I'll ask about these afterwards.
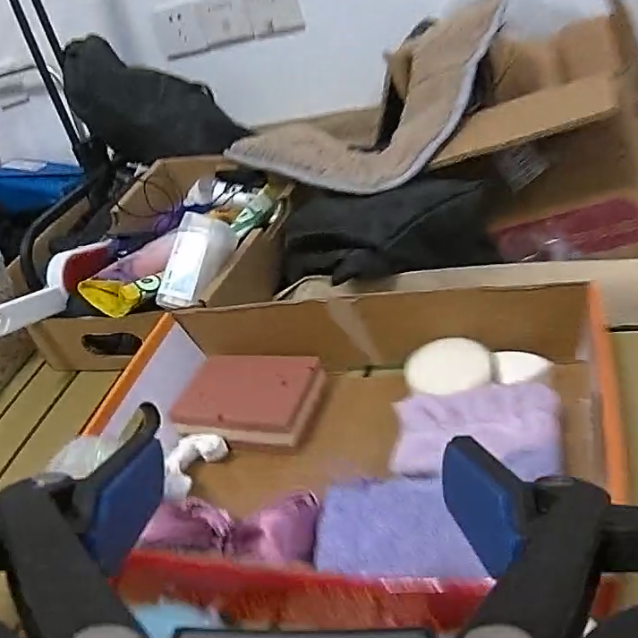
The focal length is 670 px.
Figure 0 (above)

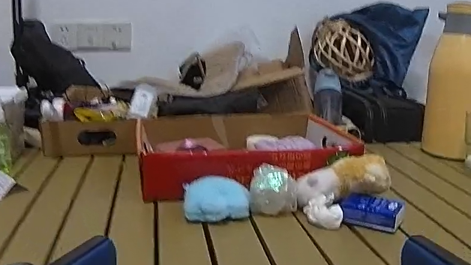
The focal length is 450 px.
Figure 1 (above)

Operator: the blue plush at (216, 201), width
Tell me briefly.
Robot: A grasp on the blue plush at (216, 201) requires a jaw opening of about 83 mm.
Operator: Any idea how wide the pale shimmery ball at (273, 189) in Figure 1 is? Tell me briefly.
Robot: The pale shimmery ball at (273, 189) in Figure 1 has a width of 56 mm.
